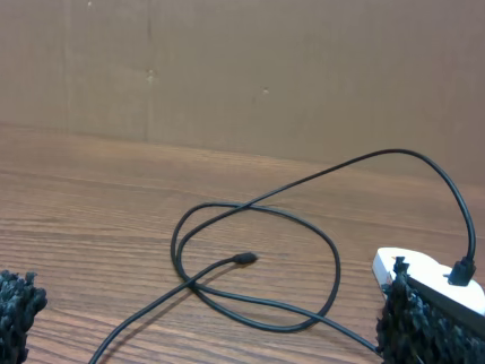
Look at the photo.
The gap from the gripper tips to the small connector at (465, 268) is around 278 millimeters.
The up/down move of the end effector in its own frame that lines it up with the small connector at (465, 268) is 124 millimeters down.
